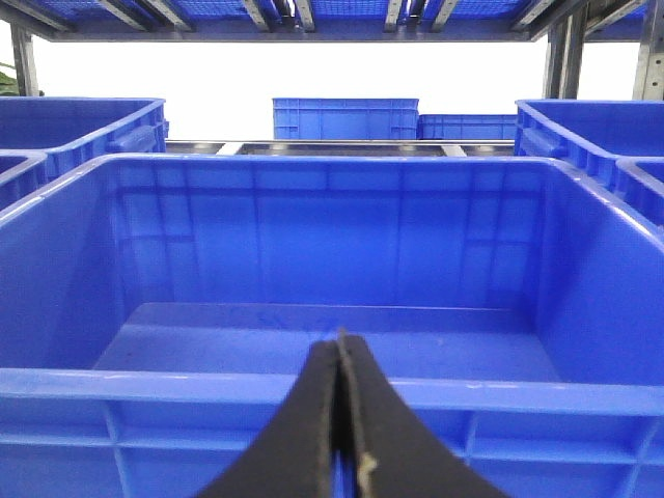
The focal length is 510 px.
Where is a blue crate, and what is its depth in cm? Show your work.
Location: (301, 118)
Endpoints: (274, 119), (417, 119)
Apparent size = 417 - 274 = 143 px
True size: about 42.5 cm
Distance = focal length * true size / apparent size = 510 * 42.5 / 143 = 151.6 cm
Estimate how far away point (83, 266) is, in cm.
43.0
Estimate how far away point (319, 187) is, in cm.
48.2
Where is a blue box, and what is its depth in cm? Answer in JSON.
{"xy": [171, 284], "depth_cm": 53.0}
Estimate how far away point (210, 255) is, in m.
0.514
